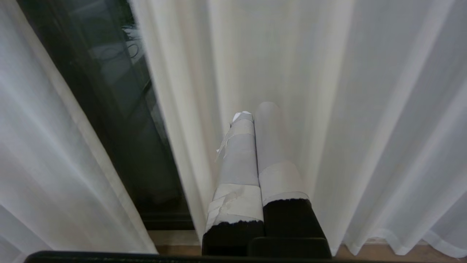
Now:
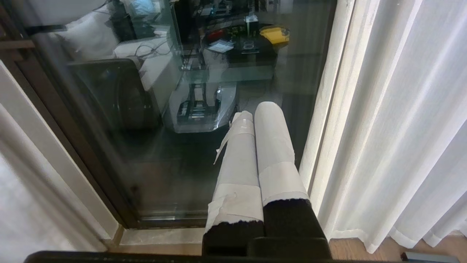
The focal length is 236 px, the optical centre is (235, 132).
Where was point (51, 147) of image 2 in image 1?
out of view
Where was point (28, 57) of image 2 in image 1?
out of view
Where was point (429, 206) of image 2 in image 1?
[343, 219]
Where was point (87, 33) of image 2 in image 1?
out of view
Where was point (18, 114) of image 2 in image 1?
out of view
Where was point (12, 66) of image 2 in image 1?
out of view
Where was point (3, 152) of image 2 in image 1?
out of view
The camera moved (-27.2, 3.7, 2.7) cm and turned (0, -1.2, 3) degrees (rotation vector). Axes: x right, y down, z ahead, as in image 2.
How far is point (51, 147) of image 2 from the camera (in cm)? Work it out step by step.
Same point in image 1: out of view, so can't triangulate
Depth by eye ≈ 82.6 cm
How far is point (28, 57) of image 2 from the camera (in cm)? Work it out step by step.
Same point in image 1: out of view, so can't triangulate
Depth by eye ≈ 66.5 cm
